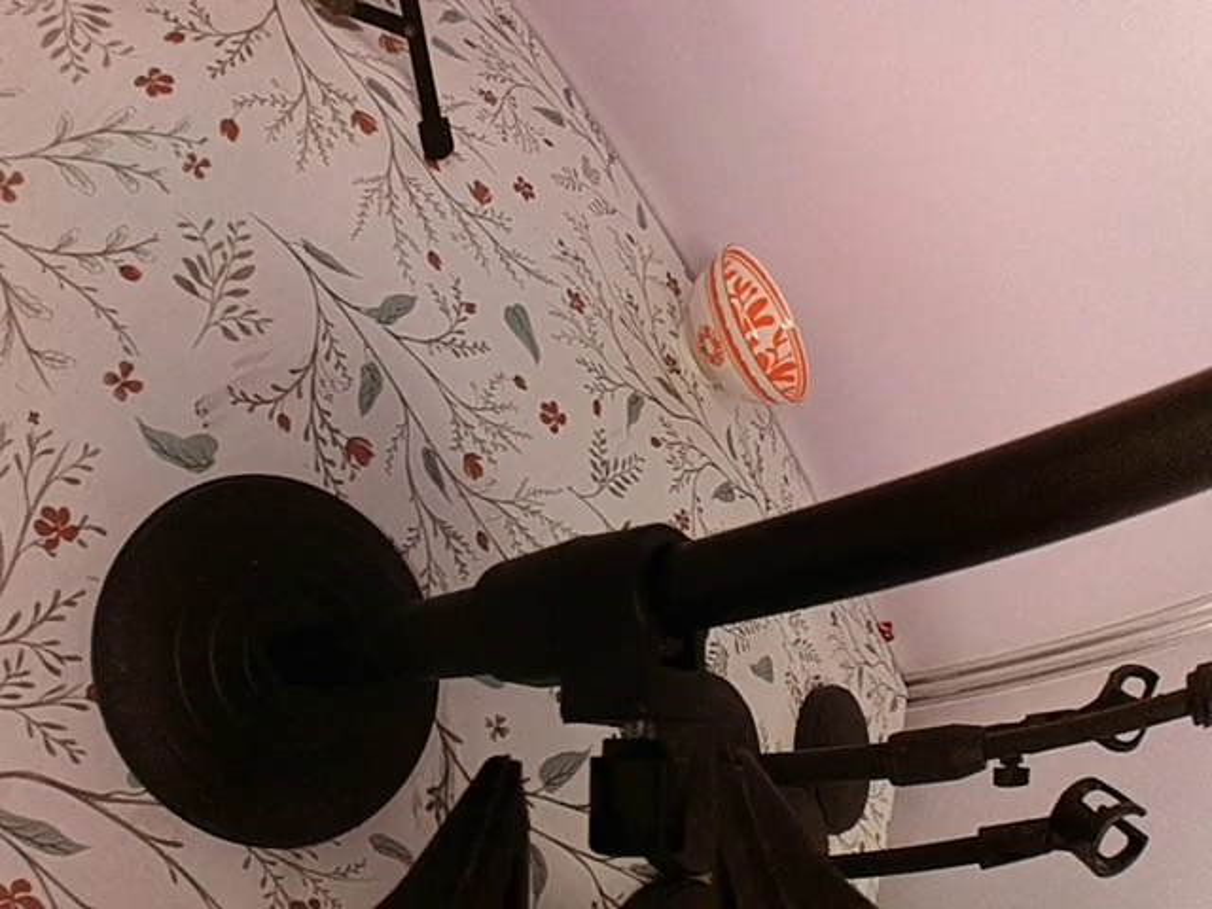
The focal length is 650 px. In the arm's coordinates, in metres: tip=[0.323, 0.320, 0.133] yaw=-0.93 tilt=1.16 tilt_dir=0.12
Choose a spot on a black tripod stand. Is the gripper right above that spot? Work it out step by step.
Black tripod stand: at (271, 652)
Spot straight below the gripper: (320, 757)
Error right in the image ≈ -0.020 m
Error up in the image ≈ 0.029 m
Image right, in the arm's axes = (cos(yaw), sin(yaw)) = (cos(-0.93), sin(-0.93)) = (0.598, -0.802)
Image up, in the arm's axes = (-sin(yaw), cos(yaw)) = (0.802, 0.598)
Move = error right × image right + error up × image up = -0.020 × (0.598, -0.802) + 0.029 × (0.802, 0.598) = (0.011, 0.033) m
Target = tip + move = (0.323, 0.320) + (0.011, 0.033) = (0.334, 0.353) m
Distance to move = √(0.011² + 0.033²) = 0.035 m
Lined up (within 0.02 m)? 0.035 ≥ 0.02, so no
